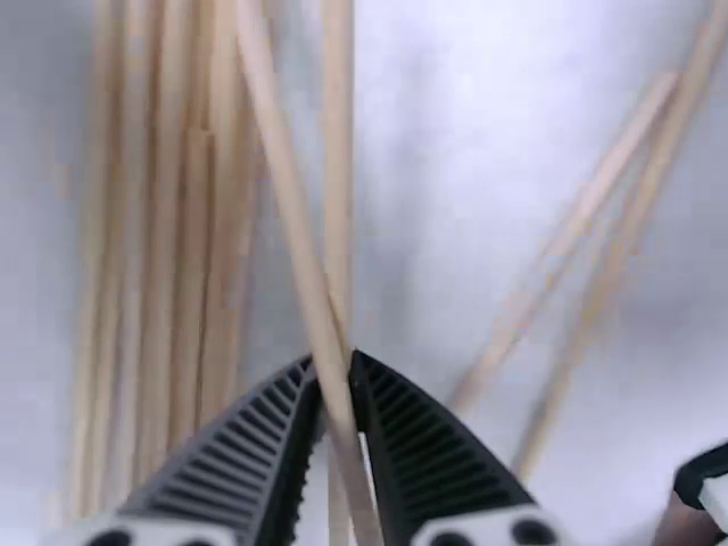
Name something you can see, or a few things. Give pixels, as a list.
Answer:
- single chopstick [283,192]

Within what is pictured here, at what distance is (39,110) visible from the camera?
0.402ft

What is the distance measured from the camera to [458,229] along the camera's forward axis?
0.139m

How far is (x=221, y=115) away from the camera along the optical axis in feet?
0.403

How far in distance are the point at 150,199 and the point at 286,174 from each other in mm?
40

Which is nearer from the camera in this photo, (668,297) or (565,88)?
(565,88)

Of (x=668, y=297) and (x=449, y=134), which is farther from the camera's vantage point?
(x=668, y=297)

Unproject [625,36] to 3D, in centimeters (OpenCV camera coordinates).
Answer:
(6.0, -5.5, 11.9)

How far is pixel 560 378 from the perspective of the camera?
0.162m

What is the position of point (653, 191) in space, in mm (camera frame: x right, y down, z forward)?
(76, -22, 136)

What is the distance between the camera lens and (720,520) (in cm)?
16.8

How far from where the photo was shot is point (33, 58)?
117 millimetres

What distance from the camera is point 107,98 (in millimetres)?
122

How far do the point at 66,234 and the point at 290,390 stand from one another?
0.076 m

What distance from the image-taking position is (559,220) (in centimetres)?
13.9

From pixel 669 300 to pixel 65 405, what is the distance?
0.188 meters

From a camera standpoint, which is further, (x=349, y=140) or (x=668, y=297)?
(x=668, y=297)

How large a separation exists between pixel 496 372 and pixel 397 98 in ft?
0.291
